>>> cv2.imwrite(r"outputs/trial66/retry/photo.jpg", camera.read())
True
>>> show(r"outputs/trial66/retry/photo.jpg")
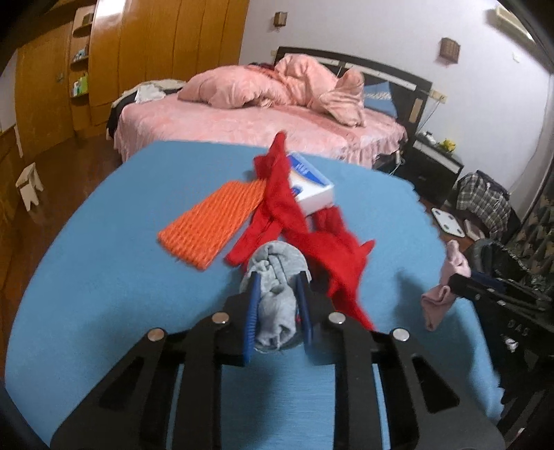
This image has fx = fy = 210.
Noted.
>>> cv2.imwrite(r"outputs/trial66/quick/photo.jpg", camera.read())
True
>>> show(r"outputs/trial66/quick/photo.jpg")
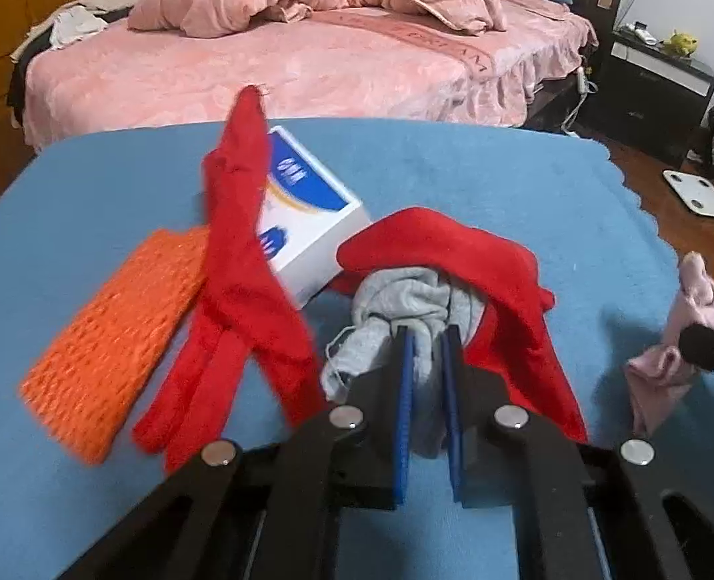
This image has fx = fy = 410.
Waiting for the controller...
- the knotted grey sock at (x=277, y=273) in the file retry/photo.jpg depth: 11 cm
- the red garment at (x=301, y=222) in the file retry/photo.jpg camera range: 23 cm
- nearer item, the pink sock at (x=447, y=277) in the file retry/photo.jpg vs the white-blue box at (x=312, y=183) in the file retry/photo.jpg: The pink sock
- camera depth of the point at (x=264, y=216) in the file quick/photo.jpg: 20 cm
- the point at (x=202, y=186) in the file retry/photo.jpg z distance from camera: 28 cm
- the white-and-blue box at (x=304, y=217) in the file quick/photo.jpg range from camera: 19 cm
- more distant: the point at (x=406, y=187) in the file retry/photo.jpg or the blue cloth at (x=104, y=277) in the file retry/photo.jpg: The point at (x=406, y=187) in the file retry/photo.jpg
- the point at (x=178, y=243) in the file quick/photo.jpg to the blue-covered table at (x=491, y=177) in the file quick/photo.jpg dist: 22 cm
